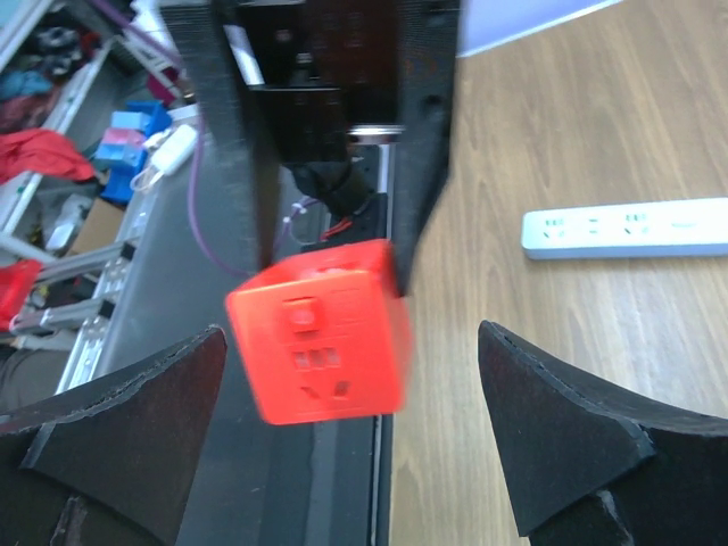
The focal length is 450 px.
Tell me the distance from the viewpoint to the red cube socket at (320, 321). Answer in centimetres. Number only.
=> 17.1
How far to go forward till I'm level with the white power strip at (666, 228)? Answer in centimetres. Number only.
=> 20.0
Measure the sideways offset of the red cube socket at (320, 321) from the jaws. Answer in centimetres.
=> left 1.2
